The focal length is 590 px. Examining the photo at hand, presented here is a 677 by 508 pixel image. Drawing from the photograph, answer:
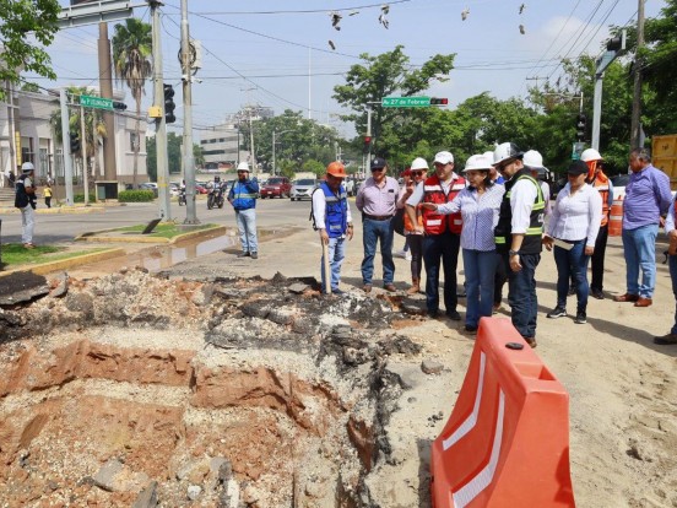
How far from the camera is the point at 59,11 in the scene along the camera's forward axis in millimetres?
11082

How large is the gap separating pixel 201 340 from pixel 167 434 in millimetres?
934

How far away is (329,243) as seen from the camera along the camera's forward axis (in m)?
7.07

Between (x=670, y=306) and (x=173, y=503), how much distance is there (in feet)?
19.5

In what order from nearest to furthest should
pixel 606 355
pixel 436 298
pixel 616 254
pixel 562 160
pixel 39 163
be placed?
pixel 606 355
pixel 436 298
pixel 616 254
pixel 562 160
pixel 39 163

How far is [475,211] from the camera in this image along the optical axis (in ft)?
18.0

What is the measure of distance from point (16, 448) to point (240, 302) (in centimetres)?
257

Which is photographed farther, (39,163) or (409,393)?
(39,163)

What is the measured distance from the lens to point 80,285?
6759mm

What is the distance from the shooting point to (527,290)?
16.9 feet

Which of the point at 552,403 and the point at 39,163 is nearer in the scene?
the point at 552,403

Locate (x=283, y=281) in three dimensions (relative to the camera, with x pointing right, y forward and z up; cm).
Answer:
(-70, 762, -35)

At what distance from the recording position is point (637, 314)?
6.74m

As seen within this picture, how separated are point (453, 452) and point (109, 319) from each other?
450cm

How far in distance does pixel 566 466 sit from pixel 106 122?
1950 inches

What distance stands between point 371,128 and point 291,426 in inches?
1465

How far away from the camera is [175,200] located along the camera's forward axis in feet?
124

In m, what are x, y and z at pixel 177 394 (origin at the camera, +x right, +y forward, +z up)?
(-1.56, 5.73, -1.36)

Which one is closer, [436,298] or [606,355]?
[606,355]

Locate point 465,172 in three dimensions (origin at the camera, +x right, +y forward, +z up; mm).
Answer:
(1184, 5569, 761)

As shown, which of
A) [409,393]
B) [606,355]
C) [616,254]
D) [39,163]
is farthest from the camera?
[39,163]

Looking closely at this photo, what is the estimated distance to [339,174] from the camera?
6.93 m

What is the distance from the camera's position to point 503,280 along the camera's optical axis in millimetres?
6762
